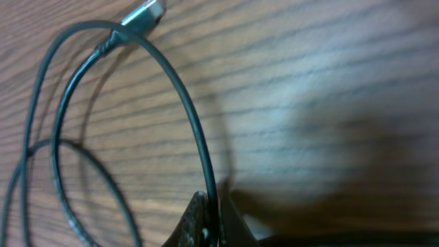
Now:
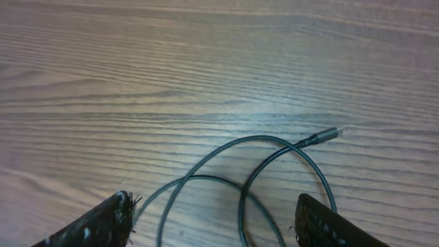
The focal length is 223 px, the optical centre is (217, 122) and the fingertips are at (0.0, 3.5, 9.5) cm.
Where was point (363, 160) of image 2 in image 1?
[212, 41]
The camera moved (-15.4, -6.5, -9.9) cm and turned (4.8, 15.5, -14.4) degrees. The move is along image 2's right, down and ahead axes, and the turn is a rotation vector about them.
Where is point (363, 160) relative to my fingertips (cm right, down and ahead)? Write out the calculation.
In image 1: (212, 41)
Lens distortion: small
With the camera's turn undone = (212, 41) rotated by (-4.8, -15.5, 14.4) degrees = (170, 53)
Parallax in x = 170 − 363 = -193 px
Pixels from centre = 170 − 217 = -47 px
Depth = (focal length × move right − pixels from centre × move ahead) ÷ parallax = (223 × (-15.4) − (-47) × (-9.9)) ÷ (-193) = (-3434.2 − 465.3) ÷ (-193) = -3899.5 ÷ (-193) = 20.2 cm
Right of the camera ≈ 13.4 cm
Down from the camera ≈ 3.4 cm
From the fingertips = (right, down, depth) − fingertips = (13.4, 3.4, 20.2) − (0.0, 3.5, 9.5) = (13.4, -0.1, 10.7) cm
Between the fingers? no
